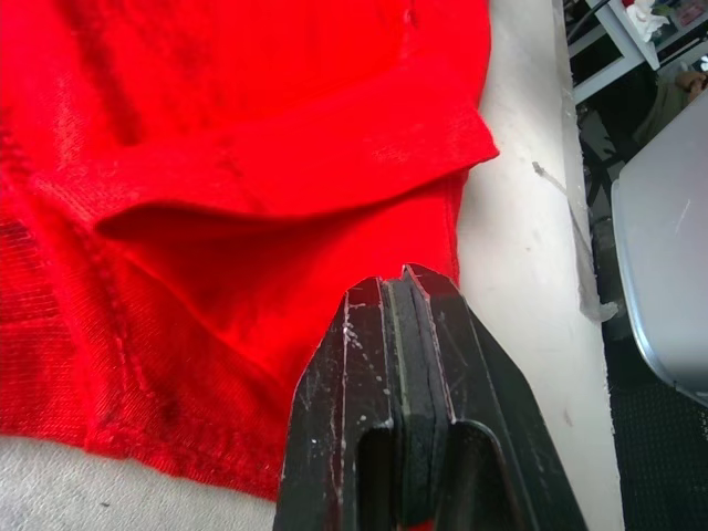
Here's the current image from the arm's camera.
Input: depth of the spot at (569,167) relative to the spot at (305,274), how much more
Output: about 0.170 m
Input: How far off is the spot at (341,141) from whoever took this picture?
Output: about 0.133 m
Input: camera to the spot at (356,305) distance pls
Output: about 0.075 m
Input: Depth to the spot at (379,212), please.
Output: about 0.129 m
